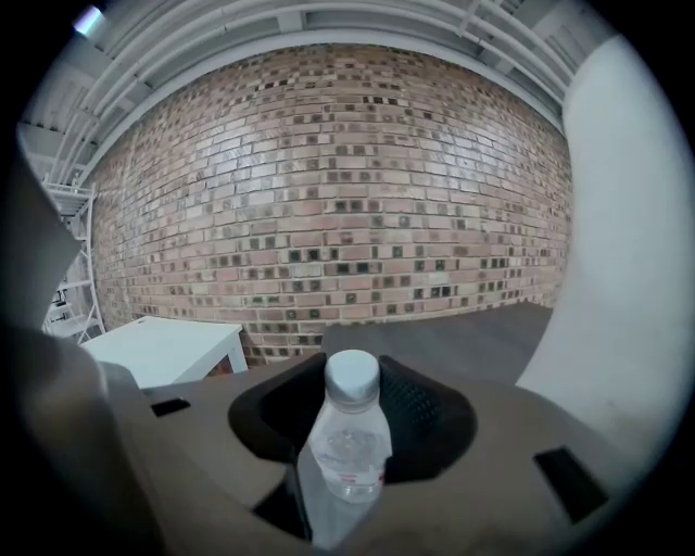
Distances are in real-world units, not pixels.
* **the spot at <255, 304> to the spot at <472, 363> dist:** 79.9 cm
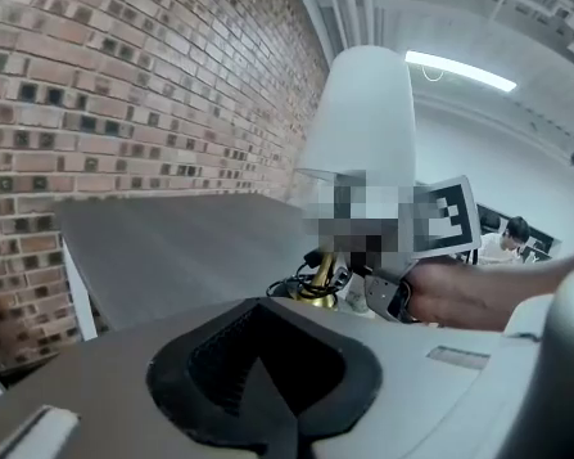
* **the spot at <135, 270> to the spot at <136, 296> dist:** 6.6 cm
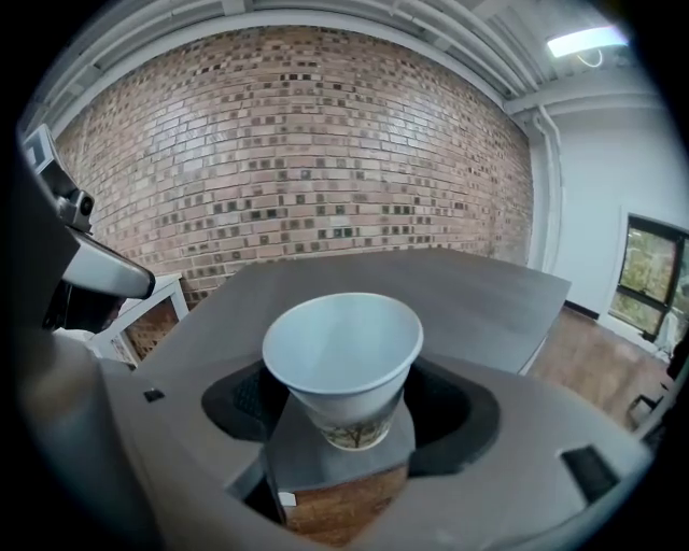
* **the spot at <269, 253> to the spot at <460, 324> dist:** 79.8 cm
